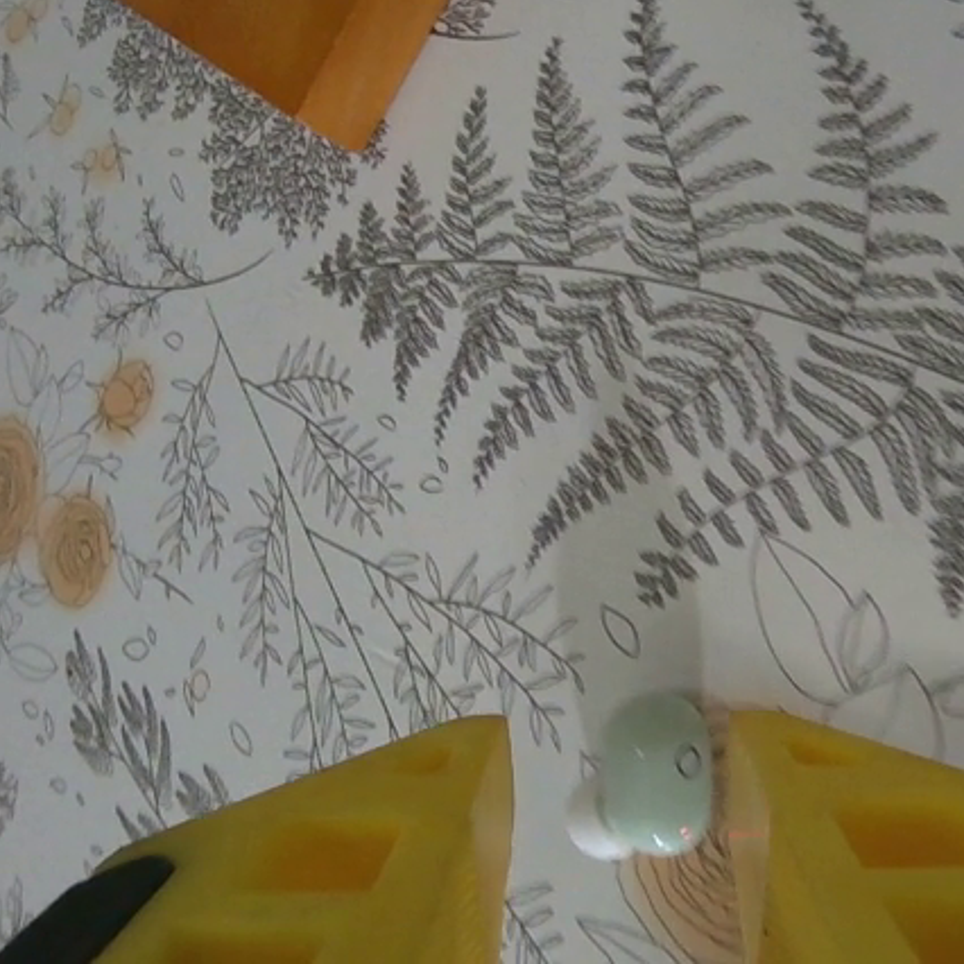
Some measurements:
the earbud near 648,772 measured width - 0.019 m
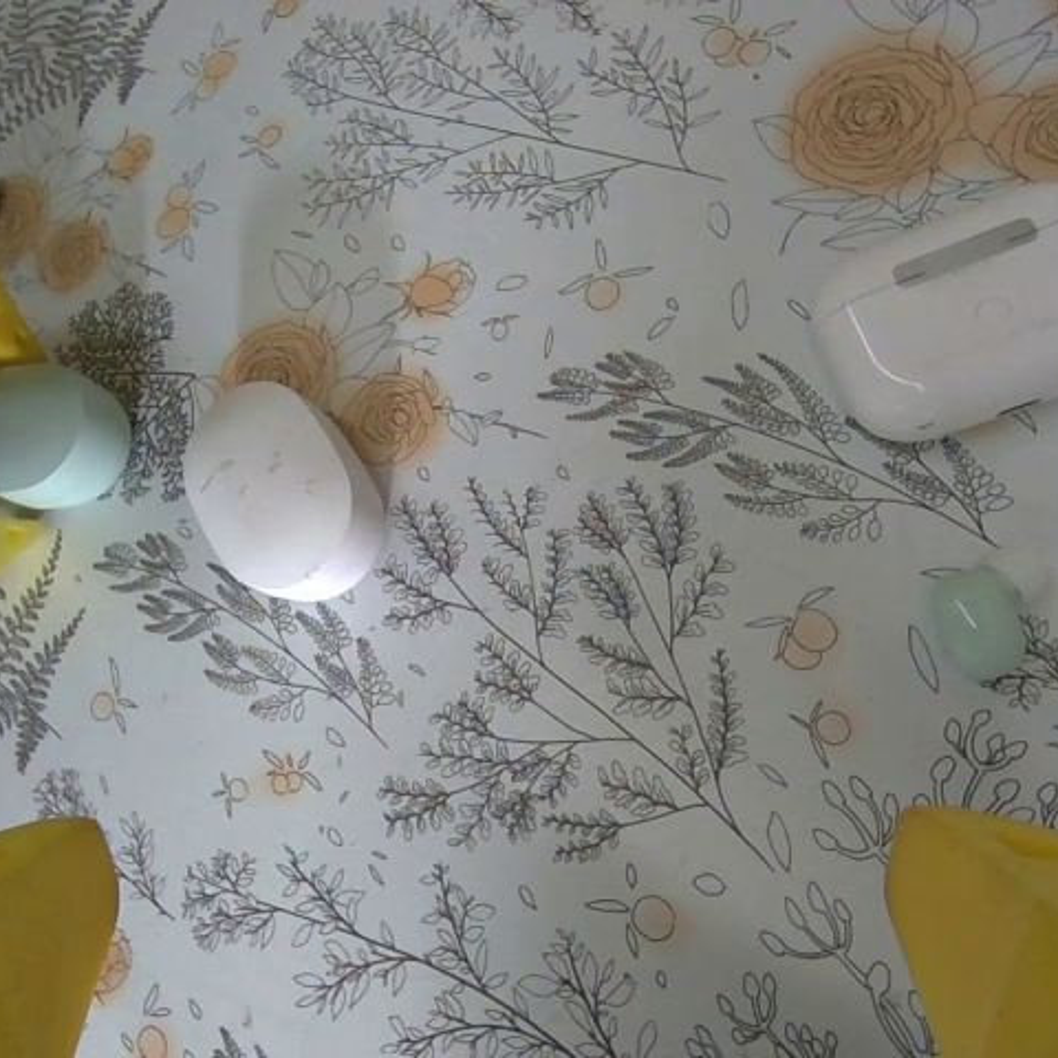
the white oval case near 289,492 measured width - 0.043 m
